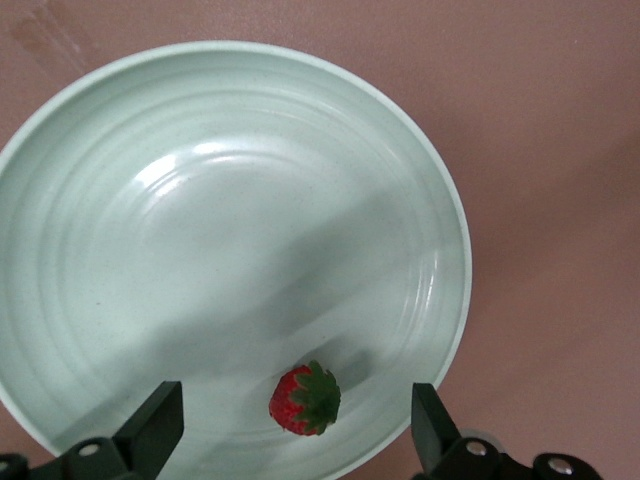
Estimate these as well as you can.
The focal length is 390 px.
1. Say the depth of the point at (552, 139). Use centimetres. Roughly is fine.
around 19cm
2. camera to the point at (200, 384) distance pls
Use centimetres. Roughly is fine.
around 18cm
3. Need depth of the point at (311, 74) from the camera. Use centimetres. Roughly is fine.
around 15cm
